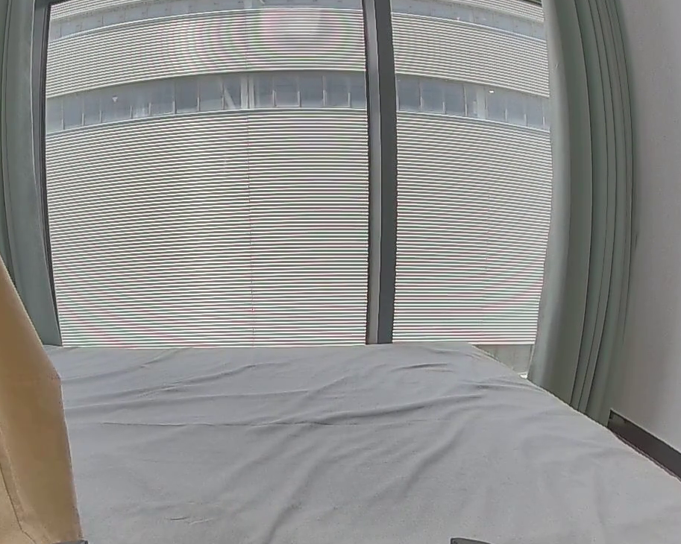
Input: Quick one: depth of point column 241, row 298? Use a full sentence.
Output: The z-distance from the camera to point column 241, row 298 is 5.1 feet.
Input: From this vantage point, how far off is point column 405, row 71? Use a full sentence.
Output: Relative to the camera, point column 405, row 71 sits at a depth of 5.0 feet.
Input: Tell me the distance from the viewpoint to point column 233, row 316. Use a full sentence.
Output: Seen from the camera, point column 233, row 316 lies at a depth of 5.1 feet.
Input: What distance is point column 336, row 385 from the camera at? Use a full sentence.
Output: Judging by eye, point column 336, row 385 is 3.4 feet from the camera.
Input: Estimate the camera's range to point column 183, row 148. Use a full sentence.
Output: The range from the camera to point column 183, row 148 is 4.9 feet.
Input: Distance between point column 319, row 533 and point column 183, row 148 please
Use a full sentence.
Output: The distance of point column 319, row 533 from point column 183, row 148 is about 4.9 feet.
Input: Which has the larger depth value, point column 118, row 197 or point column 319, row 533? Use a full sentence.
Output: In this photo, of point column 118, row 197 and point column 319, row 533, the more distant one is point column 118, row 197.
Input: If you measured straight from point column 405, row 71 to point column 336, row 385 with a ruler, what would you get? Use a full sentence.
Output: Between point column 405, row 71 and point column 336, row 385, the distance is 4.1 feet.
